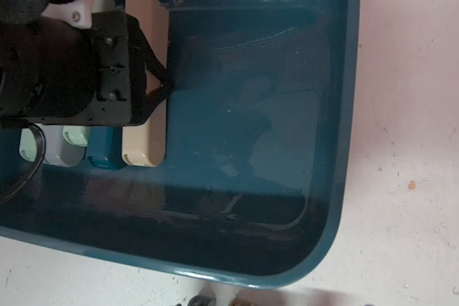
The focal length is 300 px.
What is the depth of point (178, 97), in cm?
29.6
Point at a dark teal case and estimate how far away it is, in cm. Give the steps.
Position in the image: (98, 157)
Edges: (87, 149), (120, 149)
Apparent size = 120 − 87 = 33 px
Physical size ≈ 2.9 cm
Depth = focal length × physical size / apparent size = 300 × 2.9 / 33 = 26.4 cm
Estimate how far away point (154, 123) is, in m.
0.28
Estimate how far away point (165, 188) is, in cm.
28.7
